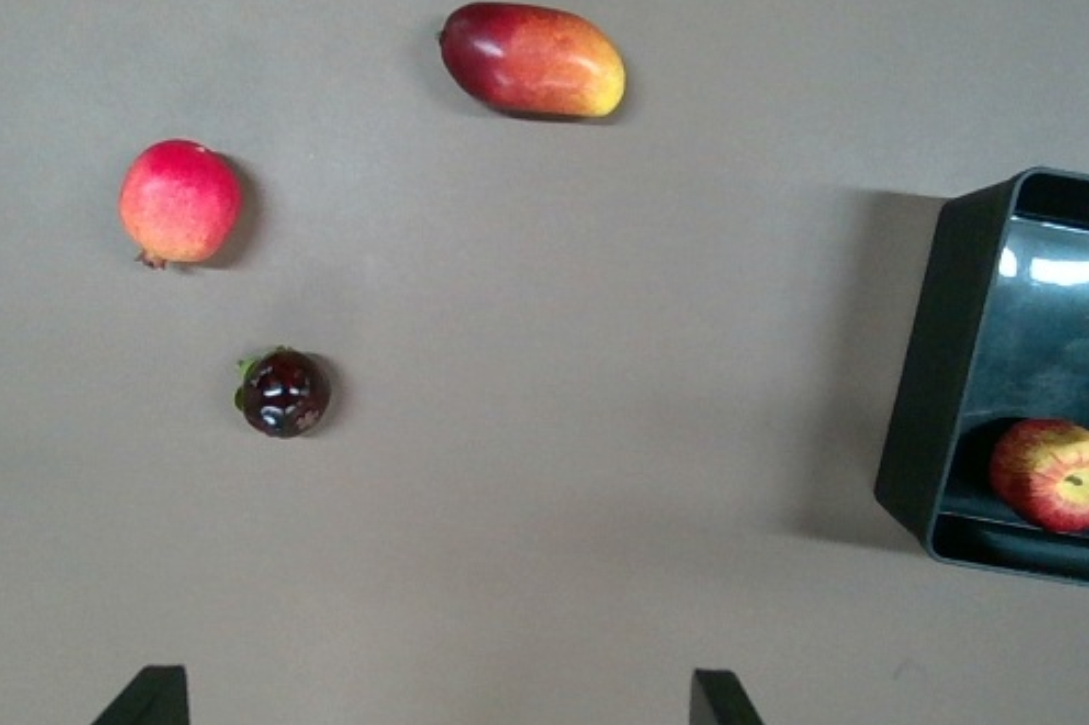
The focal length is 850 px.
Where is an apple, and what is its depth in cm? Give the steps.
Pixel: (1057, 475)
Edges: (1031, 522), (1082, 430)
Apparent size = √((1082 − 1031)² + (522 − 430)²) = 105 px
Physical size ≈ 6.9 cm
Depth = focal length × physical size / apparent size = 850 × 6.9 / 105 = 55.9 cm
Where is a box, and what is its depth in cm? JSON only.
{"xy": [925, 405], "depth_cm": 55.9}
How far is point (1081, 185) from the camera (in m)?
0.500
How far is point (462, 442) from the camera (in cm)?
62.0
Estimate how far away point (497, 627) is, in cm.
64.1
